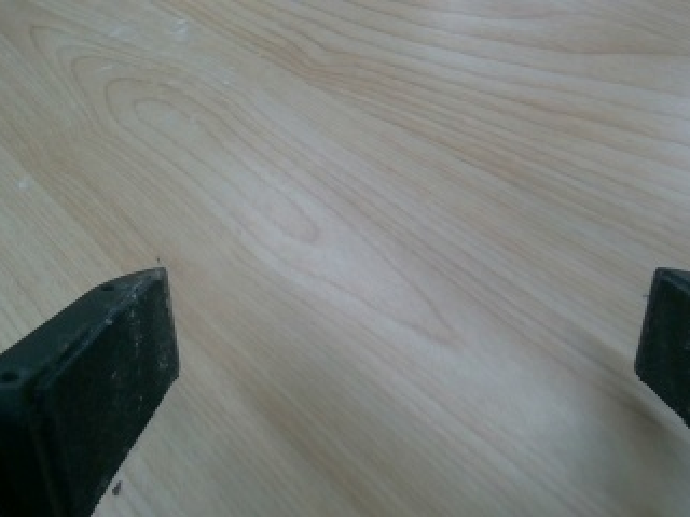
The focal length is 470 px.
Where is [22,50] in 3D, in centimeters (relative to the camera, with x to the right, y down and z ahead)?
(-14.8, -9.6, 22.2)

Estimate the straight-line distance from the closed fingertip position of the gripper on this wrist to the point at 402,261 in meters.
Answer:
0.015

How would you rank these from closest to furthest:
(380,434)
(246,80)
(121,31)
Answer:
(380,434), (246,80), (121,31)

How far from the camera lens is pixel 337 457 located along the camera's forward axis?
103 mm

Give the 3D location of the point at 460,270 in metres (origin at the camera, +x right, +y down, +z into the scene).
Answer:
(0.030, 0.003, 0.122)

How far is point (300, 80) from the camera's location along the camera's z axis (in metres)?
0.175

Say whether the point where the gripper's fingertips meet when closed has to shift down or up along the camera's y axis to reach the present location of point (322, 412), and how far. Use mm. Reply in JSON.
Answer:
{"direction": "down", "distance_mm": 29}

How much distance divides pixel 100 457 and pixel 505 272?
0.312 feet

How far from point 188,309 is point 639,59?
16.4 centimetres

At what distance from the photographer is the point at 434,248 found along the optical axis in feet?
0.415

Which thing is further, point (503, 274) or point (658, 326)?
point (503, 274)

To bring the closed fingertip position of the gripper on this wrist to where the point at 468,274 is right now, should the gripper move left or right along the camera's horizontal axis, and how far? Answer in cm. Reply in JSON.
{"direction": "right", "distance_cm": 1.8}

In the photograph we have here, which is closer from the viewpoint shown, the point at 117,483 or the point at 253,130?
the point at 117,483

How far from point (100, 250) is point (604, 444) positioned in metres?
0.145

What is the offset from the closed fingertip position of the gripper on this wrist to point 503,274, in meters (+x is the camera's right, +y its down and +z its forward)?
(0.026, -0.002, 0.007)

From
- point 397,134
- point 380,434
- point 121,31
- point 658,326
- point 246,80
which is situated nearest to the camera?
point 658,326

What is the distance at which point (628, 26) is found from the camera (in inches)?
6.33

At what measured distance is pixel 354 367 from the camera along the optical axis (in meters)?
0.113

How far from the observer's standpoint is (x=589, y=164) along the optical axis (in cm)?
13.2

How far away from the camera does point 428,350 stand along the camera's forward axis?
112 mm

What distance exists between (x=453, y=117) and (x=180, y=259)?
96 mm

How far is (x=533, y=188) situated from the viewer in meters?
0.131

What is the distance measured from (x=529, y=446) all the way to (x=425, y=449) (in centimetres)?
2.2

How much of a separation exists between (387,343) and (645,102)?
0.112 m

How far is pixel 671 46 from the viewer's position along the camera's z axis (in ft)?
0.499

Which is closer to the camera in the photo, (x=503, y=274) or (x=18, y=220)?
(x=503, y=274)

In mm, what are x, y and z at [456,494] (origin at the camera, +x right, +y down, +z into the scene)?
(23, 49, 95)
